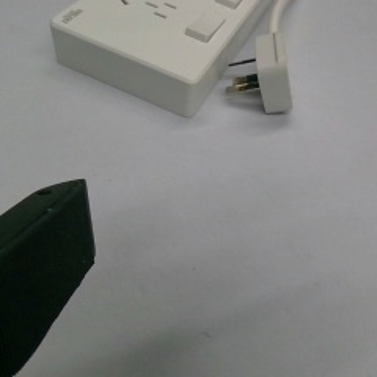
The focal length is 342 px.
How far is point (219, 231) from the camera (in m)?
0.154
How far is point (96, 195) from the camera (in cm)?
15.2
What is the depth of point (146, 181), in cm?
16.2
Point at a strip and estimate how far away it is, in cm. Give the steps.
Position in the image: (151, 48)
Edge pixels: (57, 59), (233, 59)
Size in pixels = 233 − 57 = 176 px
Actual size ≈ 10.1 cm
Depth = focal length × actual size ÷ size in pixels = 342 × 10.1 ÷ 176 = 19.6 cm
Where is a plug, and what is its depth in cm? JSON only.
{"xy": [274, 74], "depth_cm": 17.8}
